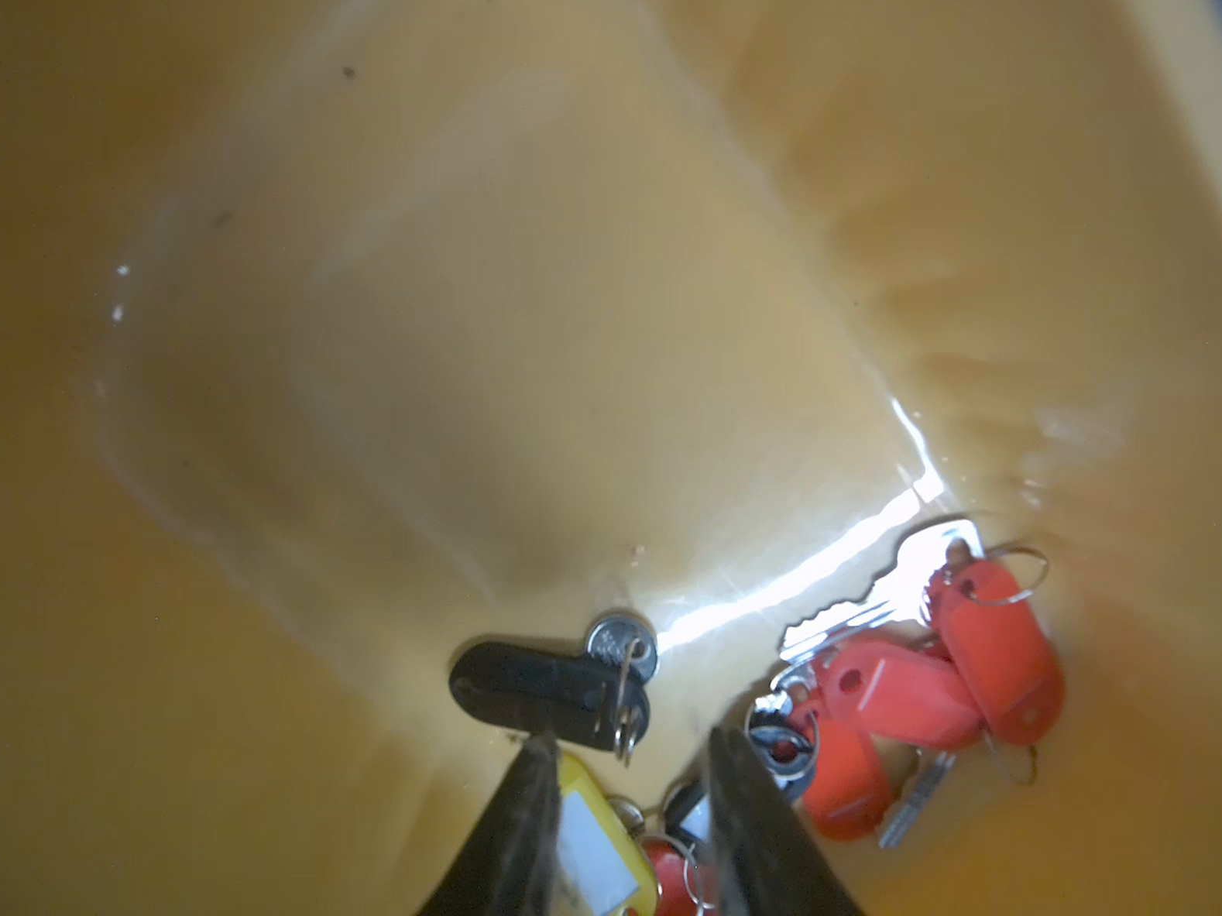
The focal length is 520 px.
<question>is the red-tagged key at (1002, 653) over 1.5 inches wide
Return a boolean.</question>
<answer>False</answer>
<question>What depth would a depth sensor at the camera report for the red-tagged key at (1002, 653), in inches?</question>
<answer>5.0 inches.</answer>
